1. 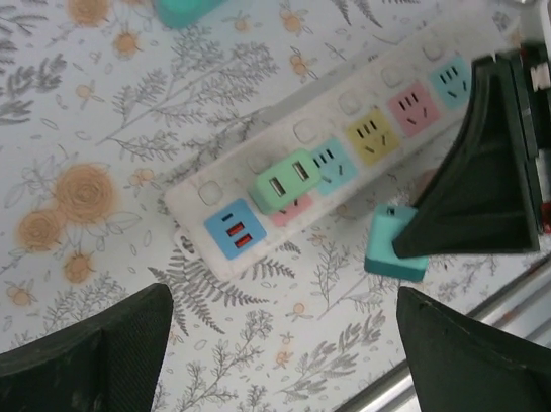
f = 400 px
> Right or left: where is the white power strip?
Right
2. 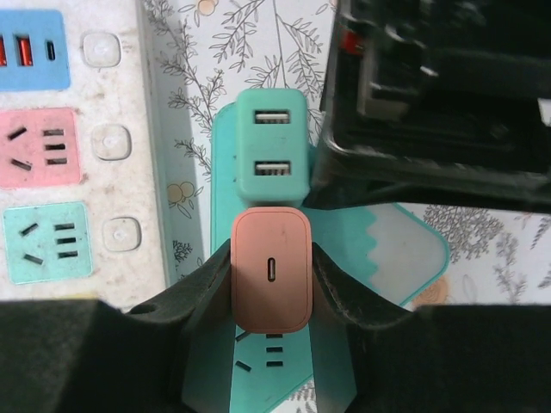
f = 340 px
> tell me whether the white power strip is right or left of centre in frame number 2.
Left
